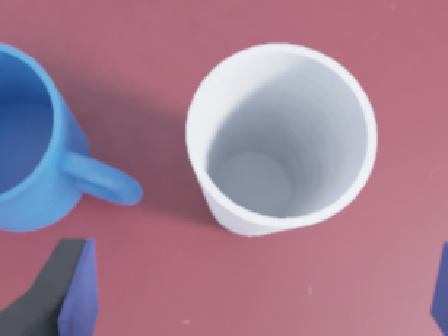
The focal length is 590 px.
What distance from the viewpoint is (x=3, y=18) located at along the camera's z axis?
1.130ft

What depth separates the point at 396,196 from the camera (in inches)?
13.11

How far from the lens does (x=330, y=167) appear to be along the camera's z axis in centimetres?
26.0

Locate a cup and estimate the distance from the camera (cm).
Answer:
(279, 139), 30.3 cm

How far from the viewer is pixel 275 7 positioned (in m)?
0.355

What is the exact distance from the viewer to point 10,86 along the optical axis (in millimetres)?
305
